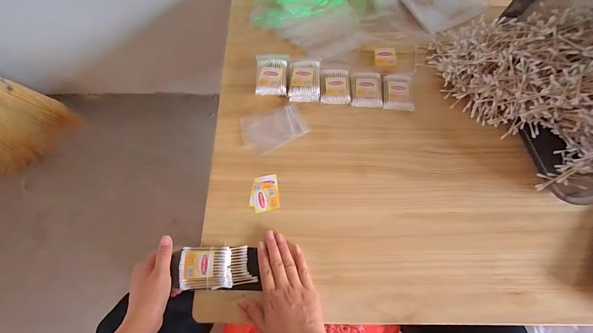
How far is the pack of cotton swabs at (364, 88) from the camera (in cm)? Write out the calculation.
Endpoints: (366, 72), (366, 107)
Real span ≈ 6.9 cm
Apparent span = 107 - 72 = 35 px
Focal length ≈ 270 px
Depth = focal length × real span / apparent span = 270 × 6.9 / 35 = 53.2 cm
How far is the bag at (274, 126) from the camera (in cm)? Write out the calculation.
Endpoints: (242, 141), (299, 113)
Real span ≈ 11.9 cm
Apparent span = √((299 - 242)² + (141 - 113)²) = 64 px
Depth = focal length × real span / apparent span = 270 × 11.9 / 64 = 50.2 cm
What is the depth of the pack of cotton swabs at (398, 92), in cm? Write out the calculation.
Endpoints: (398, 74), (398, 110)
Real span ≈ 6.9 cm
Apparent span = 110 - 74 = 36 px
Depth = focal length × real span / apparent span = 270 × 6.9 / 36 = 51.8 cm
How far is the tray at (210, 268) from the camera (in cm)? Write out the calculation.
Endpoints: (170, 270), (259, 269)
Real span ≈ 13.7 cm
Apparent span = √((259 - 170)² + (270 - 269)²) = 89 px
Depth = focal length × real span / apparent span = 270 × 13.7 / 89 = 41.6 cm
